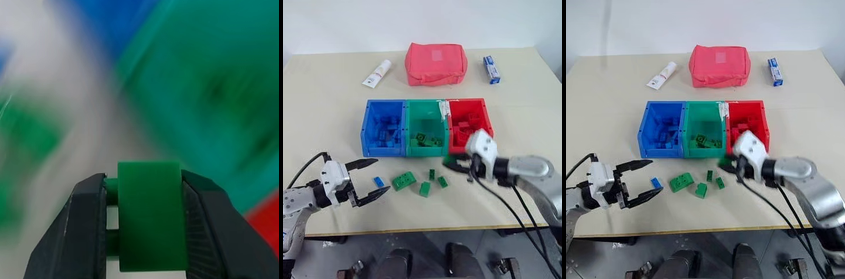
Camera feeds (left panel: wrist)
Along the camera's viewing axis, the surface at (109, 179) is 0.10 m out.
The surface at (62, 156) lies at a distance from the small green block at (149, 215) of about 0.13 m.
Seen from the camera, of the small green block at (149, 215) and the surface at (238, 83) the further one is the surface at (238, 83).
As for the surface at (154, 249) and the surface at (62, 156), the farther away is the surface at (62, 156).
